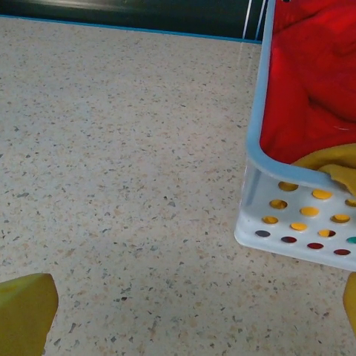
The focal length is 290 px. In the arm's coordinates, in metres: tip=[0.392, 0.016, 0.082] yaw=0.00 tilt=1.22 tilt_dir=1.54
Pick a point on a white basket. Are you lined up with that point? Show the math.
White basket: pixel (255, 159)
Spot straight below the gripper: (186, 346)
Error right in the picture ≈ 0.022 m
Error up in the picture ≈ 0.048 m
Picture right, in the arm's axes = (cos(yaw), sin(yaw)) = (cos(0.00), sin(0.00)) = (1.000, 0.000)
Picture up, in the arm's axes = (-sin(yaw), cos(yaw)) = (0.000, 1.000)
Move = error right × picture right + error up × picture up = 0.022 × (1.000, 0.000) + 0.048 × (0.000, 1.000) = (0.022, 0.048) m
Target = tip + move = (0.392, 0.016) + (0.022, 0.048) = (0.414, 0.064) m
Distance to move = √(0.022² + 0.048²) = 0.053 m
Lined up (within 0.02 m)? 0.053 ≥ 0.02, so no
